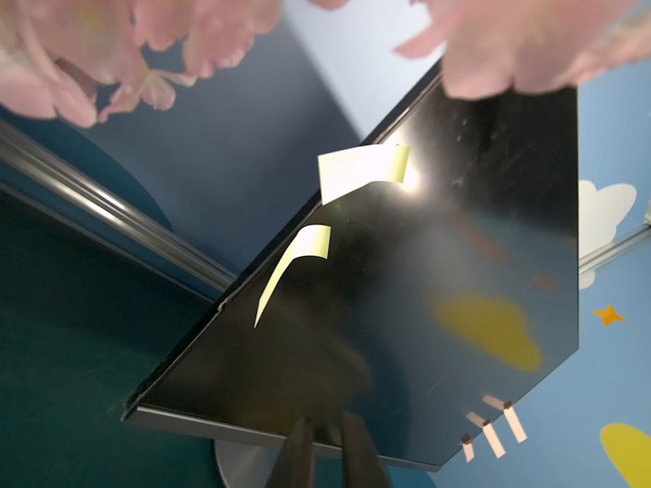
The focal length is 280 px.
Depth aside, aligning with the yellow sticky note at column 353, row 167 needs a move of 1.2 cm to the right and 6.3 cm up.
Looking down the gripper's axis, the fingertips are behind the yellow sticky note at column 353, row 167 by 8.8 cm.
